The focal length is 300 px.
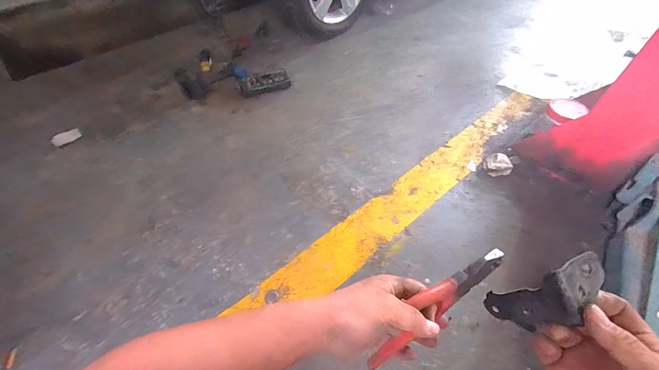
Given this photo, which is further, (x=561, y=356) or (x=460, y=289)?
(x=460, y=289)

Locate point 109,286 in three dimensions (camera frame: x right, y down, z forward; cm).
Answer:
(-53.8, 24.8, 74.4)

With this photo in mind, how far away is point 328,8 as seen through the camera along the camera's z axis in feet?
4.721

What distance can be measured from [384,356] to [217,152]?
0.902 m

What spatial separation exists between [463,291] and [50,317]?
88.4cm

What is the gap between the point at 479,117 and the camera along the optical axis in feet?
3.759

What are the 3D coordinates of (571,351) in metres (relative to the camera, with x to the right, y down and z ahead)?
(0.216, 0.149, 0.271)

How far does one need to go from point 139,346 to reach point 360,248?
0.593 meters

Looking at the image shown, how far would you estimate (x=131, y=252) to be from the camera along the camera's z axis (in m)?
0.802

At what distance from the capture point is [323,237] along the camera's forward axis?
0.826m

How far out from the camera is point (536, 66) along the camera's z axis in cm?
134.6

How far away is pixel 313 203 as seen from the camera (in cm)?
89.2

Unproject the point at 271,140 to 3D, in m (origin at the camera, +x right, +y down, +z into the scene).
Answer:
(-0.207, -0.160, 1.083)

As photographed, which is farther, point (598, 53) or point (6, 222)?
point (598, 53)

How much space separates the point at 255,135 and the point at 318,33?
28.21 inches

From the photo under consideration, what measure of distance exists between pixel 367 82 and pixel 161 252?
0.990 meters

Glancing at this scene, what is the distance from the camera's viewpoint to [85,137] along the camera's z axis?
3.411ft

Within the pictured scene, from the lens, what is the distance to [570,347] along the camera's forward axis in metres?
0.273

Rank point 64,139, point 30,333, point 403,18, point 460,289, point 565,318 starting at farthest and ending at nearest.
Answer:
point 403,18 → point 64,139 → point 30,333 → point 460,289 → point 565,318

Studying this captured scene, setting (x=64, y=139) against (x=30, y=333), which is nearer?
(x=30, y=333)

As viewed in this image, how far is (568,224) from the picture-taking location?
0.884 meters

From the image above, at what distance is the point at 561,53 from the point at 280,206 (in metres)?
1.530

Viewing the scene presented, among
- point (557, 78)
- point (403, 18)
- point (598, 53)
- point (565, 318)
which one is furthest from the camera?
point (403, 18)
